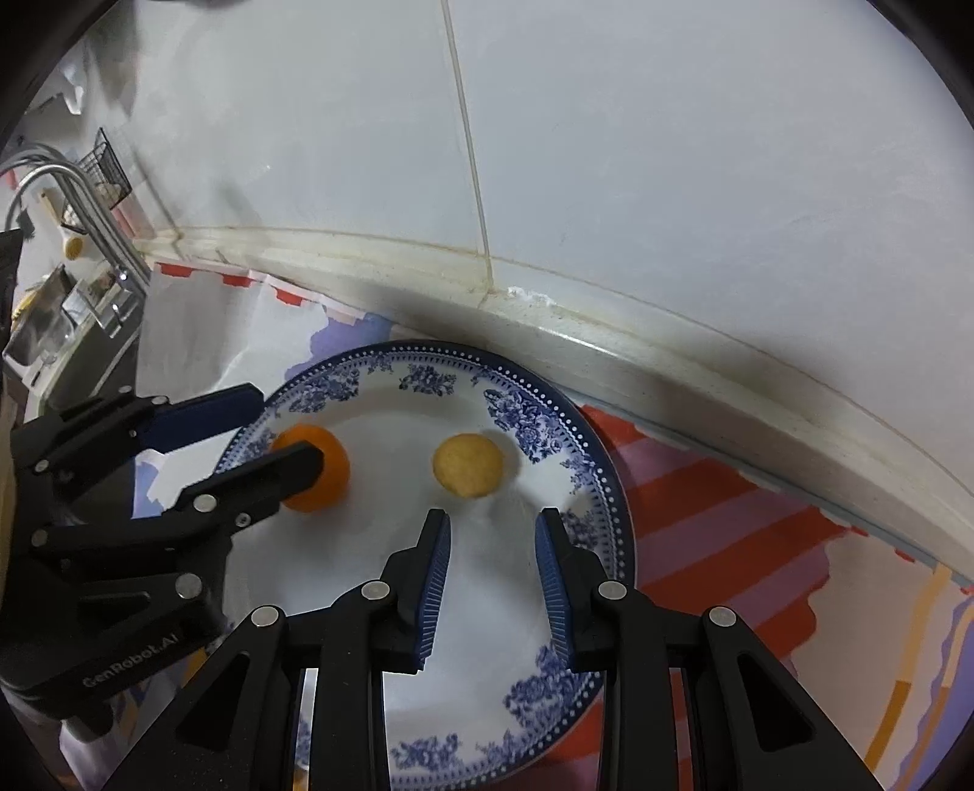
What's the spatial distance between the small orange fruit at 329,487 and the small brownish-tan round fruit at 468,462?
2.4in
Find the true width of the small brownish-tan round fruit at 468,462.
1.2in
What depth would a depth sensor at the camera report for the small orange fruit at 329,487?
5.9in
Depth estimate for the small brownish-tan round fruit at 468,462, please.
5.9in
